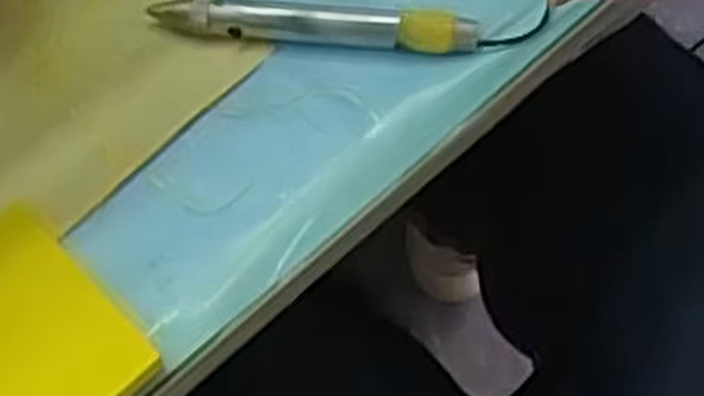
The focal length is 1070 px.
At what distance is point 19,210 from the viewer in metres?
0.38

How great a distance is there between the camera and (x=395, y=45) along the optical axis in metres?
0.42

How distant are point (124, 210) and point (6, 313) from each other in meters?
0.06

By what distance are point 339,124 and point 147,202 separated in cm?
7.7

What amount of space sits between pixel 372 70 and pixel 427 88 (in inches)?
0.90

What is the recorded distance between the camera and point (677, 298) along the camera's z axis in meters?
0.61

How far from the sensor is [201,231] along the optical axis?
15.26 inches

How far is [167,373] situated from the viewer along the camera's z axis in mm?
364

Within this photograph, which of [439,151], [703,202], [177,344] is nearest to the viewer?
[177,344]

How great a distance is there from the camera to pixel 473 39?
414 mm

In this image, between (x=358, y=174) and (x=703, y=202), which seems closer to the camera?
(x=358, y=174)

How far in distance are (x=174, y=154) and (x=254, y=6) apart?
0.07 m

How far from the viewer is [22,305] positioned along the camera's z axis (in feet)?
1.19

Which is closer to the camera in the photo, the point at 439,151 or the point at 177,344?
the point at 177,344

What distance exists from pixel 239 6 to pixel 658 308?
0.33 meters

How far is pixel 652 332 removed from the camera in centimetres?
62.2

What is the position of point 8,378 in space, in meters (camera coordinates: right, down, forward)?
(-0.111, 0.058, 0.356)

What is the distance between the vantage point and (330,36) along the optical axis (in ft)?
1.37

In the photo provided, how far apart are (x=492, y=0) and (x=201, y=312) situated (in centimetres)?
16.8

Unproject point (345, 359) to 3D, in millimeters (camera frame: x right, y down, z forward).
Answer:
(-3, 92, 617)

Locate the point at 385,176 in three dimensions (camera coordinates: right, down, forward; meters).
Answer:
(0.013, -0.008, 0.400)

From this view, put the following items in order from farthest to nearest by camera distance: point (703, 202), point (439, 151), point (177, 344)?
1. point (703, 202)
2. point (439, 151)
3. point (177, 344)

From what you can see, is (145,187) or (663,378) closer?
(145,187)
